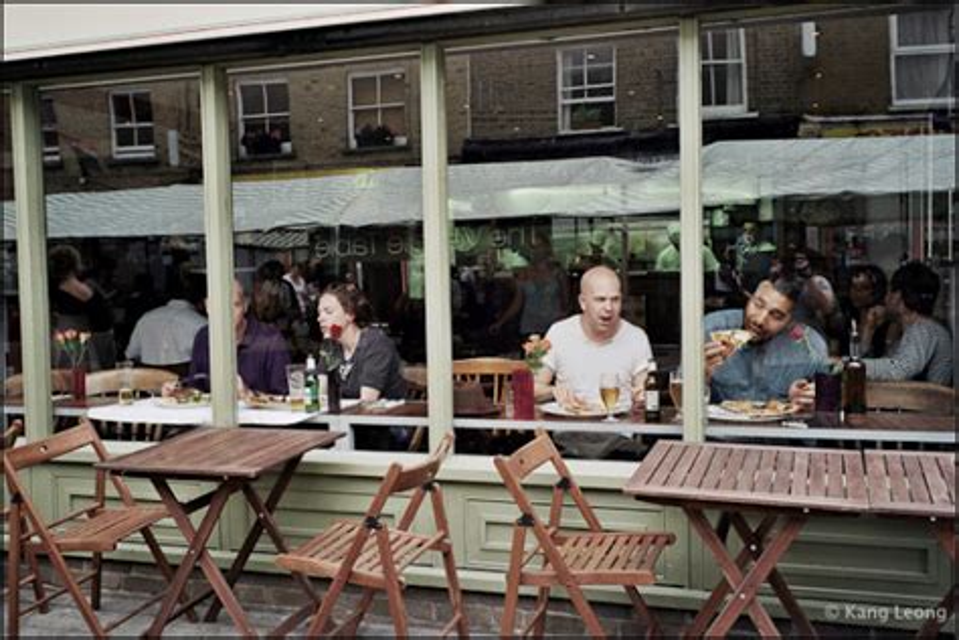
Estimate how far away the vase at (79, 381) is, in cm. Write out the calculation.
Opposite edges: (79, 365), (79, 402)
True size ~ 21.2 cm
Size in pixels = 402 - 365 = 37 px
Focal length ~ 880 px
Distance = focal length * true size / size in pixels = 880 * 21.2 / 37 = 504.2 cm
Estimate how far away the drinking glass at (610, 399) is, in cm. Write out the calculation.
Opposite edges: (609, 374), (609, 419)
True size ~ 23.2 cm
Size in pixels = 419 - 374 = 45 px
Distance = focal length * true size / size in pixels = 880 * 23.2 / 45 = 453.7 cm
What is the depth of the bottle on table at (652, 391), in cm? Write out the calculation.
Opposite edges: (652, 361), (654, 421)
True size ~ 29.1 cm
Size in pixels = sqrt((654 - 652)**2 + (421 - 361)**2) = 60 px
Distance = focal length * true size / size in pixels = 880 * 29.1 / 60 = 426.8 cm
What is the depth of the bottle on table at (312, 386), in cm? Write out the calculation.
Opposite edges: (310, 354), (312, 411)
True size ~ 31.2 cm
Size in pixels = sqrt((312 - 310)**2 + (411 - 354)**2) = 57 px
Distance = focal length * true size / size in pixels = 880 * 31.2 / 57 = 481.7 cm
